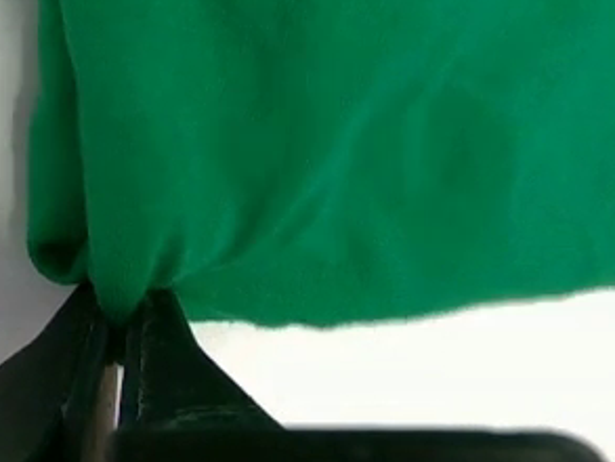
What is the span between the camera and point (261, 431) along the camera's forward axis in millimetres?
36

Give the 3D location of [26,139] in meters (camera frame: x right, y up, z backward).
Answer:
(-0.044, 0.014, -0.126)

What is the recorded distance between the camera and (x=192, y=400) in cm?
8.8

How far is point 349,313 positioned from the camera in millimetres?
171

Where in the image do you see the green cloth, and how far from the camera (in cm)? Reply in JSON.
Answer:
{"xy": [380, 3], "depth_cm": 14.1}

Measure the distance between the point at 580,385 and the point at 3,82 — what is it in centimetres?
20.0

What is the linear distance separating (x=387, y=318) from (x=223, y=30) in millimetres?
75

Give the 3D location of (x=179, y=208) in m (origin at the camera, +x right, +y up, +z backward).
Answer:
(-0.021, 0.004, -0.135)

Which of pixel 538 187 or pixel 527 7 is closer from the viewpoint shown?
pixel 527 7

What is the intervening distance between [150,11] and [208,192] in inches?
1.31

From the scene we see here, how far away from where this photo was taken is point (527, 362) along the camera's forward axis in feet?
0.782

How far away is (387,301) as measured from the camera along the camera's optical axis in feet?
0.568

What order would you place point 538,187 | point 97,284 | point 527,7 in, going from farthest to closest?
point 538,187 → point 527,7 → point 97,284

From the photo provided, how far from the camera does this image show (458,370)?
0.223m

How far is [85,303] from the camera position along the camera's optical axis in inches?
4.79

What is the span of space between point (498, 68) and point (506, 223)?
0.112 feet

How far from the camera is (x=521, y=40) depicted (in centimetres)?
16.4

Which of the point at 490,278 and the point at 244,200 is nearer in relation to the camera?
the point at 244,200
